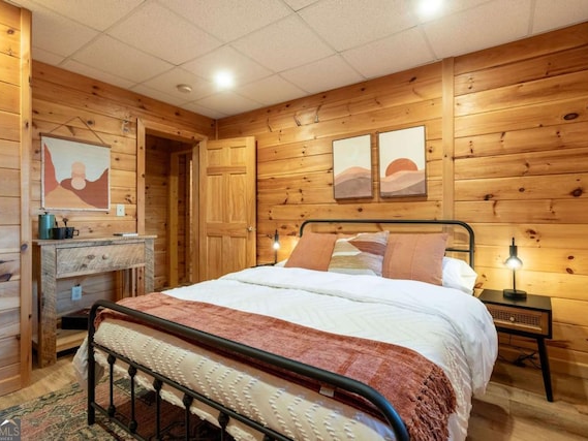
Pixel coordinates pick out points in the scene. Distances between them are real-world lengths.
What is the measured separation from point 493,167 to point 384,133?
0.94m

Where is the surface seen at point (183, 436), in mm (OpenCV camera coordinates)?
(-566, 1103, 1590)

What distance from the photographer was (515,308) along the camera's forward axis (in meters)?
2.08

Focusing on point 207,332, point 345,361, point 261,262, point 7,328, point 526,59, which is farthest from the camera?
point 261,262

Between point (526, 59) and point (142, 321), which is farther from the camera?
point (526, 59)

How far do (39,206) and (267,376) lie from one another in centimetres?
272

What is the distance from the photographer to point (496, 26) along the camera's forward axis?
7.43 feet

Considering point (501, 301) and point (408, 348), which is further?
point (501, 301)

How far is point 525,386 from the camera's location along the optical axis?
2131mm

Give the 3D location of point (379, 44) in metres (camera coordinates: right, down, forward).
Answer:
(0.67, -1.37, 2.48)

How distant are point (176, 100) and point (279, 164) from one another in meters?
1.38

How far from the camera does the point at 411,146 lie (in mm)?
2856

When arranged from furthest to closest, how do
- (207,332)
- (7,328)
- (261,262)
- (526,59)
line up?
(261,262), (526,59), (7,328), (207,332)

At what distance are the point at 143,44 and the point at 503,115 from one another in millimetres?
2854

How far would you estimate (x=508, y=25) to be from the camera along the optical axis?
226 centimetres

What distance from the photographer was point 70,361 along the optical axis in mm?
2459

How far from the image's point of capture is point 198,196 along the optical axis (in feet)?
13.3

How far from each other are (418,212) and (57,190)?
10.5ft

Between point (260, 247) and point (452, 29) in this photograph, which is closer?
point (452, 29)

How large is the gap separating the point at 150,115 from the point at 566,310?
13.6ft

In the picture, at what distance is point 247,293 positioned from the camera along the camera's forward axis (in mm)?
1912

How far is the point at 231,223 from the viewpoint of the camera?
3804 millimetres

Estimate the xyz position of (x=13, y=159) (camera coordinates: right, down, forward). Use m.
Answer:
(-1.85, -0.40, 2.02)
